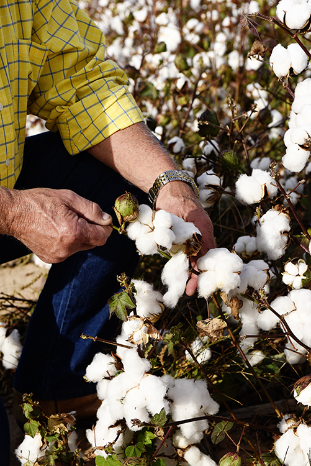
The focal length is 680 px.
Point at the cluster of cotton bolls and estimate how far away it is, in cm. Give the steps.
Pixel: (166, 240)
Endpoints: (145, 204), (181, 295)
Apparent size = sqrt((181 - 145)**2 + (295 - 204)**2) = 98 px
Real size ~ 13.0 cm
Depth = focal length * real size / apparent size = 680 * 13.0 / 98 = 90.2 cm
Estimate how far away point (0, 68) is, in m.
1.08
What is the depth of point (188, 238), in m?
0.90
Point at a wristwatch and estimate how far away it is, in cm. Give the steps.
Pixel: (167, 179)
Endpoints: (148, 191), (191, 178)
Apparent size = sqrt((191 - 148)**2 + (191 - 178)**2) = 45 px
Real size ~ 7.2 cm
Depth = focal length * real size / apparent size = 680 * 7.2 / 45 = 108.8 cm
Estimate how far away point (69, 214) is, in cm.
96.0
